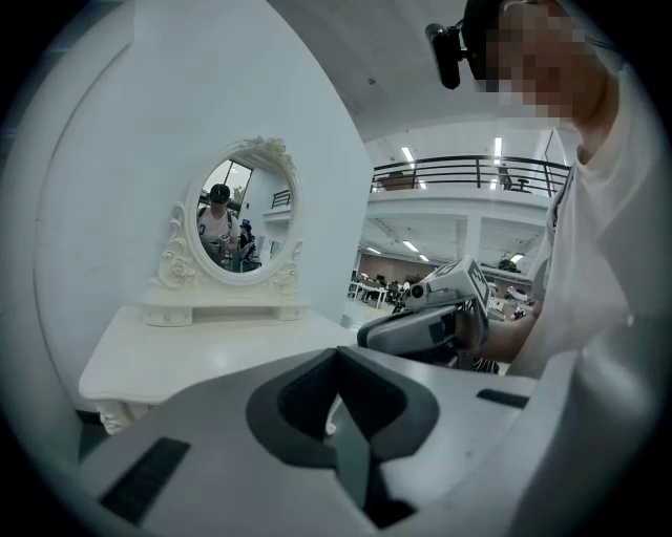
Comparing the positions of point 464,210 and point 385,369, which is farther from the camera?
point 464,210

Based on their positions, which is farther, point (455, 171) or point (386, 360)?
point (455, 171)

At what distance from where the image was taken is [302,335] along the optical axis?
645 millimetres

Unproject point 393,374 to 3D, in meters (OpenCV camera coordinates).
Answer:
(0.029, 0.053, 0.068)

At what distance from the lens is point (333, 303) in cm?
118.9

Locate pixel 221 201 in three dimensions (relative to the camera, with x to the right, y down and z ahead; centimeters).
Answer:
(-47.5, -28.2, 55.5)

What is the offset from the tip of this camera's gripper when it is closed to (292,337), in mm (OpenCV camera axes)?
(-177, 224, 492)

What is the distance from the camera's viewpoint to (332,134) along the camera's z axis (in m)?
0.85

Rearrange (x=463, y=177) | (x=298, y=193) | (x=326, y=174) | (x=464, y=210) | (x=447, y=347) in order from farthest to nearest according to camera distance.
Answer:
(x=463, y=177)
(x=464, y=210)
(x=326, y=174)
(x=298, y=193)
(x=447, y=347)

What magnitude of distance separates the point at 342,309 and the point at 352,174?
107.9 centimetres

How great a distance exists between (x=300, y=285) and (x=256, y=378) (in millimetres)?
868

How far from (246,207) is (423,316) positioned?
774 mm

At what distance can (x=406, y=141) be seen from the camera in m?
3.56

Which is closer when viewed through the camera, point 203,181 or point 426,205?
point 203,181

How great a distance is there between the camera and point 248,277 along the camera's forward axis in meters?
0.68

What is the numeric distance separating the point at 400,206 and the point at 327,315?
2.53 metres

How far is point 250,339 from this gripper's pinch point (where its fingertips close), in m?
0.54

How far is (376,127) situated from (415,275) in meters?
4.98

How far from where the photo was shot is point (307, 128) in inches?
27.96

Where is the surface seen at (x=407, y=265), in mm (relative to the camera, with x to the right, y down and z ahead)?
(2776, -113, 5666)

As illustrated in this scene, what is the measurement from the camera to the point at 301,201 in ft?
2.64

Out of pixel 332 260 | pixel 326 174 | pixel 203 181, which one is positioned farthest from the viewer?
pixel 332 260

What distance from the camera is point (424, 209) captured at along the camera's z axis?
2.40 meters

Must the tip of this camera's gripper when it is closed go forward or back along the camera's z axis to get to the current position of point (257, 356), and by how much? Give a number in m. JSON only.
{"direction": "forward", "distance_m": 0.316}

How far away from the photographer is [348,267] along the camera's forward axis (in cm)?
125.3

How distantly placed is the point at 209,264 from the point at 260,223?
0.30 meters

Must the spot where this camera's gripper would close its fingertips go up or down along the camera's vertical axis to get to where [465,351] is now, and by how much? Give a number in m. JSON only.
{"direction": "down", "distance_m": 0.046}
